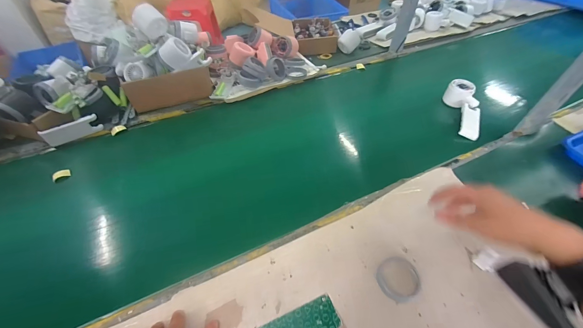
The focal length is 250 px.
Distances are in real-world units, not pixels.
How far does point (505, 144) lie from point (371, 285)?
492mm

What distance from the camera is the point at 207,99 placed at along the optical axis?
0.649m

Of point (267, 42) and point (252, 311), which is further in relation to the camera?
point (267, 42)

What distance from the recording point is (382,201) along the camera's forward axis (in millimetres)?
452

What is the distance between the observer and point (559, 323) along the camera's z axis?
0.798 feet

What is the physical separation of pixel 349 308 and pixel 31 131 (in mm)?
696

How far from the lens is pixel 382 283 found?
36.2 cm

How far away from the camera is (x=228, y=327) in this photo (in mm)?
325

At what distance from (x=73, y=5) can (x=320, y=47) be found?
2.212 metres

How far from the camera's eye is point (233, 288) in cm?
35.8

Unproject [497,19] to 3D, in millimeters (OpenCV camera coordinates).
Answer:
(873, -611, 1074)

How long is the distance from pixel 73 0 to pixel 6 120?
6.622 ft

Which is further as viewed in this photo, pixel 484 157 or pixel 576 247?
pixel 484 157

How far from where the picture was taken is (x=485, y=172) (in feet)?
1.682

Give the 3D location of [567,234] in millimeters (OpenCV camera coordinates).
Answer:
(258, 66, 237)

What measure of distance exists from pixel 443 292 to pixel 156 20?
0.757 m

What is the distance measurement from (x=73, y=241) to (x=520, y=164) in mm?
1084

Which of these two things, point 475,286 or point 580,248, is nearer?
point 580,248

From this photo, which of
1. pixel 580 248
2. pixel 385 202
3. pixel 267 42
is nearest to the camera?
pixel 580 248

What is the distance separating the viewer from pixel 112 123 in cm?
59.6

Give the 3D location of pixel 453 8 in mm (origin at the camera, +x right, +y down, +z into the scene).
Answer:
(648, -620, 1012)

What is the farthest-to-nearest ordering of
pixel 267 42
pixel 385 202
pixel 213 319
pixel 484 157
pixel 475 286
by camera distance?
pixel 267 42 → pixel 484 157 → pixel 385 202 → pixel 475 286 → pixel 213 319

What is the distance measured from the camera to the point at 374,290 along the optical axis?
1.169 feet
